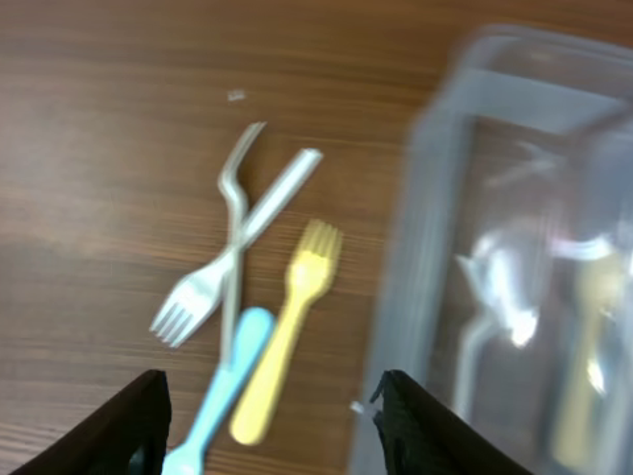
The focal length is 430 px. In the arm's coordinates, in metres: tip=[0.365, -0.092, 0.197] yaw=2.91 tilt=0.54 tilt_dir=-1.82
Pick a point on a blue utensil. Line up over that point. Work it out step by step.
Blue utensil: at (247, 345)
Where the gripper would land: (272, 311)
Gap right in the picture: about -0.017 m
Gap up in the picture: about -0.023 m
Picture right, in the arm's axes = (cos(yaw), sin(yaw)) = (cos(2.91), sin(2.91)) = (-0.973, 0.230)
Picture up, in the arm's axes = (-sin(yaw), cos(yaw)) = (-0.230, -0.973)
Move = gap right * picture right + gap up * picture up = -0.017 * (-0.973, 0.230) + (-0.023) * (-0.230, -0.973) = (0.022, 0.018) m
Goal = tip + move = (0.365, -0.092) + (0.022, 0.018) = (0.387, -0.074) m
Length of the move = sqrt(0.022^2 + 0.018^2) = 0.028 m
Lined up already (within 0.02 m)? 0.028 >= 0.02, so no
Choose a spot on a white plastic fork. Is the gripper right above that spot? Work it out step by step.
White plastic fork: at (191, 302)
Where the gripper would land: (272, 311)
Gap right in the picture: about -0.054 m
Gap up in the picture: about 0.007 m
Picture right, in the arm's axes = (cos(yaw), sin(yaw)) = (cos(2.91), sin(2.91)) = (-0.973, 0.230)
Picture up, in the arm's axes = (-sin(yaw), cos(yaw)) = (-0.230, -0.973)
Move = gap right * picture right + gap up * picture up = -0.054 * (-0.973, 0.230) + 0.007 * (-0.230, -0.973) = (0.051, -0.019) m
Goal = tip + move = (0.365, -0.092) + (0.051, -0.019) = (0.416, -0.111) m
Length of the move = sqrt(0.051^2 + (-0.019)^2) = 0.054 m
Lined up (within 0.02 m)? 0.054 >= 0.02, so no
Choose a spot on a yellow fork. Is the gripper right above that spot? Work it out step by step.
Yellow fork: at (311, 268)
Where the gripper would land: (272, 311)
Gap right in the picture: about 0.026 m
Gap up in the picture: about 0.030 m
Picture right, in the arm's axes = (cos(yaw), sin(yaw)) = (cos(2.91), sin(2.91)) = (-0.973, 0.230)
Picture up, in the arm's axes = (-sin(yaw), cos(yaw)) = (-0.230, -0.973)
Move = gap right * picture right + gap up * picture up = 0.026 * (-0.973, 0.230) + 0.030 * (-0.230, -0.973) = (-0.032, -0.023) m
Goal = tip + move = (0.365, -0.092) + (-0.032, -0.023) = (0.333, -0.115) m
Length of the move = sqrt((-0.032)^2 + (-0.023)^2) = 0.039 m
Lined up (within 0.02 m)? 0.039 >= 0.02, so no
